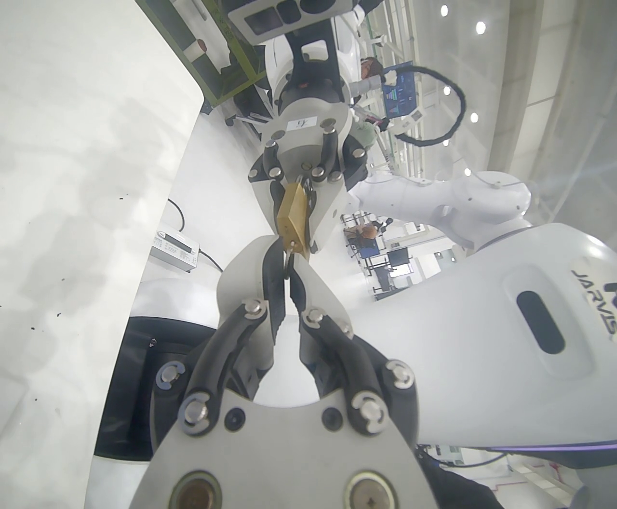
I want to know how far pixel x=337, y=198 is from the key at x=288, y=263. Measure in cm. It's about 5.4 cm.
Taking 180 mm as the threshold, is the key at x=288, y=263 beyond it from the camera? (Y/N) N.
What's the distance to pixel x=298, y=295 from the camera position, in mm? 110 mm.
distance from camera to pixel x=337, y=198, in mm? 144 mm or so.
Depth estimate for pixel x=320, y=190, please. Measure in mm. 147 mm, roughly.
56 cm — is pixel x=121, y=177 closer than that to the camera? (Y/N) Y.
